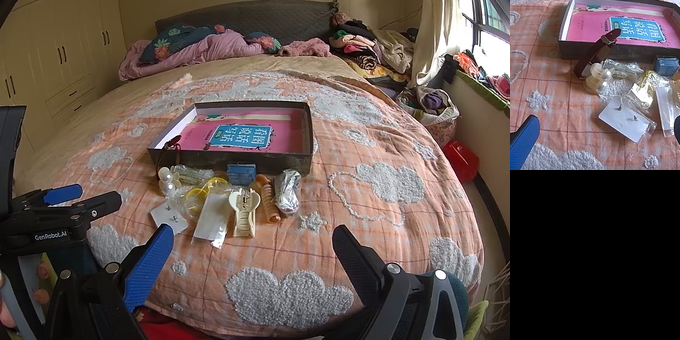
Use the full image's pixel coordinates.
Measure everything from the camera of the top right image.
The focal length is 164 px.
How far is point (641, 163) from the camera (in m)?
0.19
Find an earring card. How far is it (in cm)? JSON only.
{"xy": [626, 121], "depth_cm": 21.4}
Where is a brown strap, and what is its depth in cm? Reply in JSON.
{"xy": [595, 52], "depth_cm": 23.3}
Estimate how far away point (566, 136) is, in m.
0.20
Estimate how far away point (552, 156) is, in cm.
18.5
